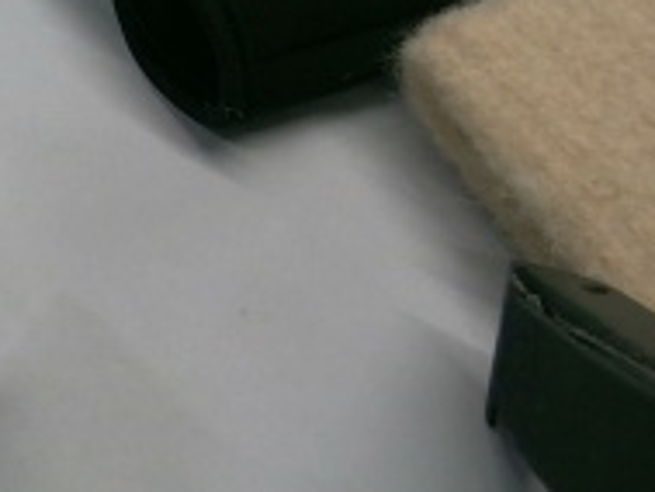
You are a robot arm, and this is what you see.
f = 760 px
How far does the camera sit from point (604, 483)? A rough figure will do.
3in

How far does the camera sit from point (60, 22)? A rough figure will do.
5in

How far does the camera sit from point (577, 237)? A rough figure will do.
4in

